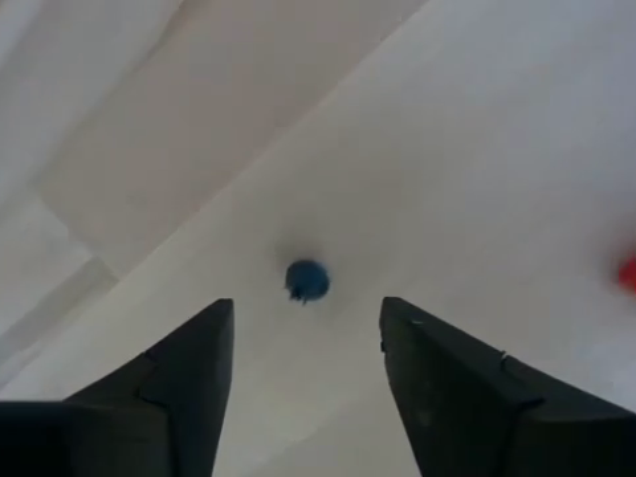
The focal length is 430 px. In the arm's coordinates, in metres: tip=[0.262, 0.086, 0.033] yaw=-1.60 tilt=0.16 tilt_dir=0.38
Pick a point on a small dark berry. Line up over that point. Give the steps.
Small dark berry: at (308, 280)
Where the gripper would land: (294, 276)
Offset right in the image ≈ 0.005 m
Offset up in the image ≈ -0.001 m
Image right, in the arm's axes = (cos(yaw), sin(yaw)) = (cos(-1.60), sin(-1.60)) = (-0.029, -1.000)
Image up, in the arm's axes = (-sin(yaw), cos(yaw)) = (1.000, -0.029)
Move = offset right × image right + offset up × image up = 0.005 × (-0.029, -1.000) + (-0.001) × (1.000, -0.029) = (-0.001, -0.005) m
Goal = tip + move = (0.262, 0.086) + (-0.001, -0.005) = (0.261, 0.081) m
Length of the move = √((-0.001)² + (-0.005)²) = 0.005 m
Lined up already (within 0.02 m)? 0.005 < 0.02, so yes
